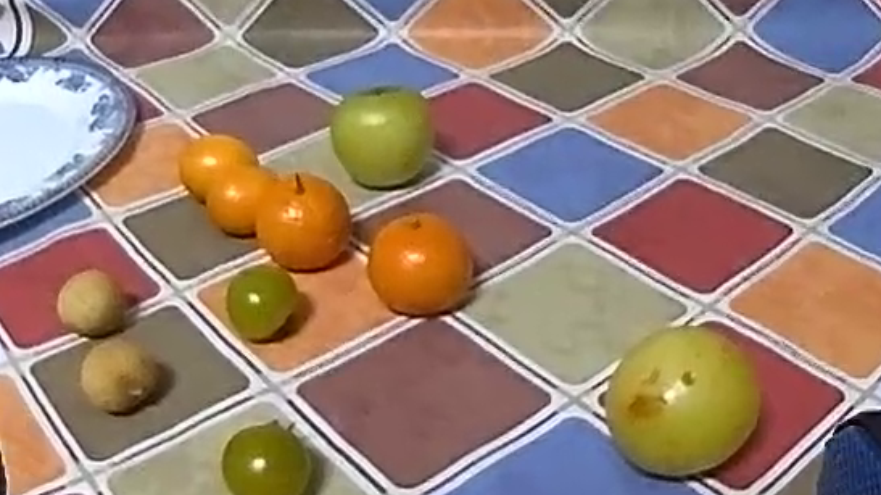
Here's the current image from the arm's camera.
<question>How wide must the gripper open to fit around the small green apple at pixel (382,126), in inches?</question>
<answer>approx. 1.9 in</answer>
<question>Of the small yellow fruit at pixel (95,308) and the small green apple at pixel (382,126), which sits deeper in the scene?</question>
<answer>the small green apple</answer>
<question>dist the glossy diamond-patterned cloth at pixel (794,155) to the small yellow fruit at pixel (95,308), in inches?</question>
<answer>approx. 13.5 in</answer>
<question>Tell me the distance from the viewpoint to the glossy diamond-patterned cloth at pixel (794,155). Measure in inches.</question>
<answer>approx. 19.0 in</answer>
